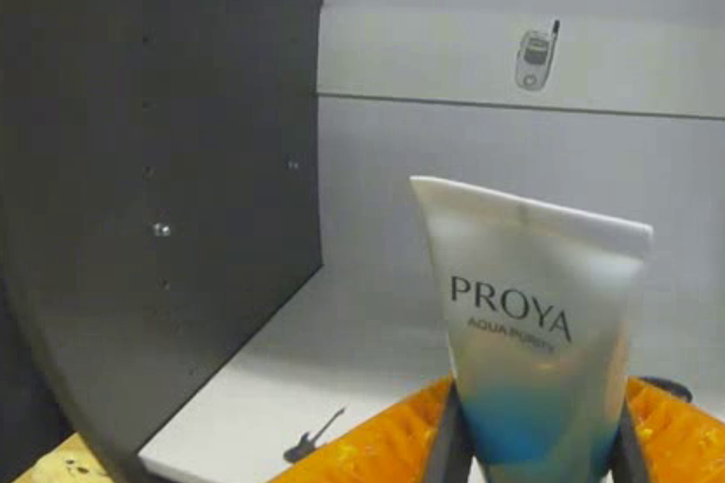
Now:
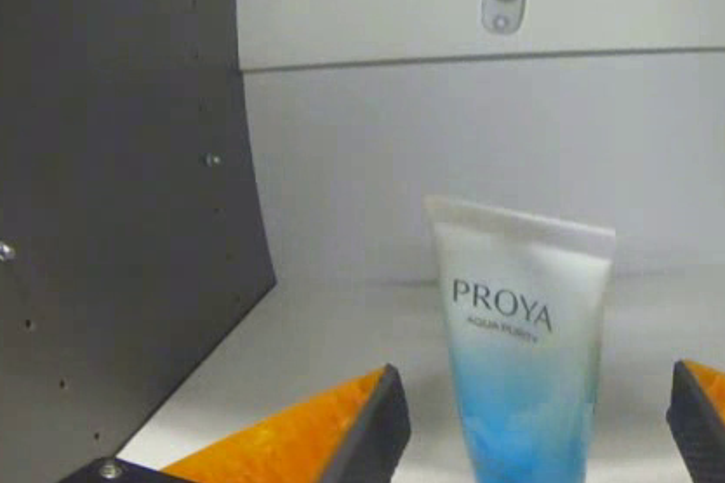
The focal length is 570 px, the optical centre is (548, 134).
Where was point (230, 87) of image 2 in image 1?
[308, 105]
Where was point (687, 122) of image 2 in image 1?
[668, 171]
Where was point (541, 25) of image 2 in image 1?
[561, 86]
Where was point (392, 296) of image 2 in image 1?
[410, 288]
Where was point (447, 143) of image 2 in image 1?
[477, 170]
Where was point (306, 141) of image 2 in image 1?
[363, 158]
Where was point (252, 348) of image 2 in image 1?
[303, 317]
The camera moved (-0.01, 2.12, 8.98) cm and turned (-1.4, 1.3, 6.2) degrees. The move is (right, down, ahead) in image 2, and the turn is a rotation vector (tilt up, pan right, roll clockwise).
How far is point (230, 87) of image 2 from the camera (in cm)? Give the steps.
Match in image 1: (308, 105)
Lens distortion: too large to triangulate
Depth ≈ 30.0 cm
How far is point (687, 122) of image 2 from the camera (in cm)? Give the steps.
Match in image 1: (668, 171)
Lens distortion: small
With the camera's turn undone = (668, 171) rotated by (1.4, -1.3, -6.2) degrees = (657, 145)
Shift in x = 657 - 687 = -30 px
Pixels from centre = 657 - 548 = 109 px
Depth = (focal length × move right - pixels from centre × move ahead) / shift = (570 × (-0.01) - 109 × 8.98) / (-30) = (-5.7 - 978.82) / (-30) = -984.52 / (-30) = 32.8 cm
